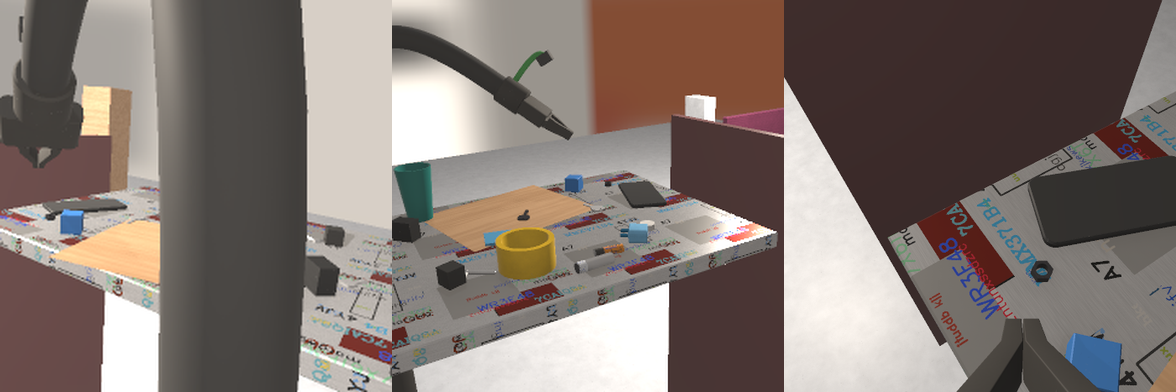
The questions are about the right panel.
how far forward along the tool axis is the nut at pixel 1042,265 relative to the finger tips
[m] Still 0.141 meters.
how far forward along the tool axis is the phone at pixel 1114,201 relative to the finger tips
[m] Still 0.191 meters.
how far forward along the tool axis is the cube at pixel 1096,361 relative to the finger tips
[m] Still 0.057 meters.
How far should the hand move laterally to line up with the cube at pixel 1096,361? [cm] It's 5.4 centimeters right.
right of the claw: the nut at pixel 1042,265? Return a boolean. True
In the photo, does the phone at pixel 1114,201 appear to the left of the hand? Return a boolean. False
